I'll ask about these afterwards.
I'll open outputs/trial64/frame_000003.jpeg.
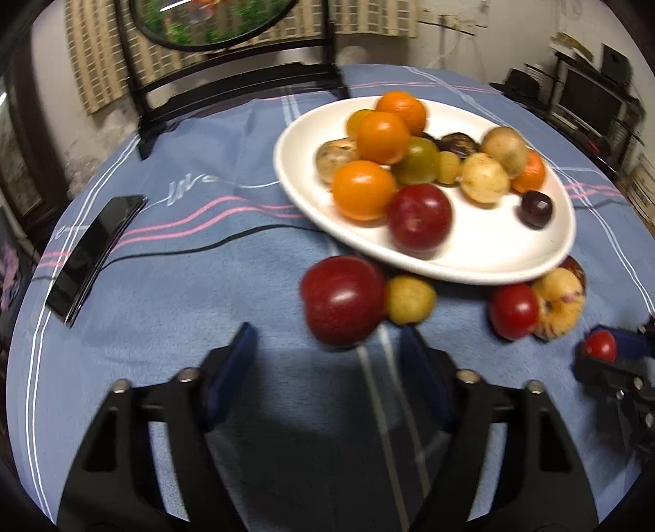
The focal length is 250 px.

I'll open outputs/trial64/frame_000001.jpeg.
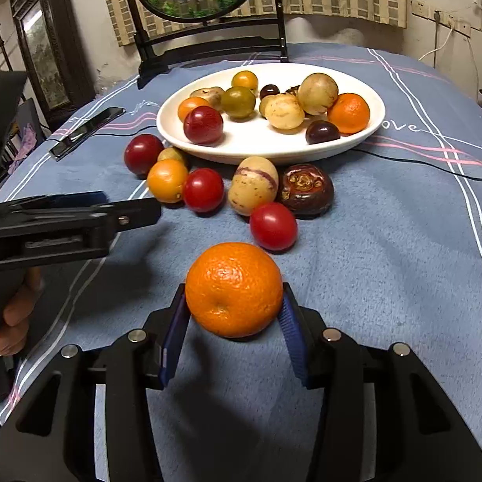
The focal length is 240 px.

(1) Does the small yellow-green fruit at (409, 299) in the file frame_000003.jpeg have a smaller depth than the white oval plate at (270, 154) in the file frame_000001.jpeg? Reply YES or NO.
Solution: YES
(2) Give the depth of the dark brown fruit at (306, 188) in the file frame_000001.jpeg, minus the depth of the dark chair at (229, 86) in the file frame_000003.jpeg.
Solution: -17.1 centimetres
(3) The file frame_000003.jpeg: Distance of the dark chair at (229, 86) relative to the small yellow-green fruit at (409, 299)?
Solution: 42.7 centimetres
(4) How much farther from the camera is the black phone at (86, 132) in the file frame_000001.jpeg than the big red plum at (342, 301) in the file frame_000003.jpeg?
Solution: 24.5 centimetres
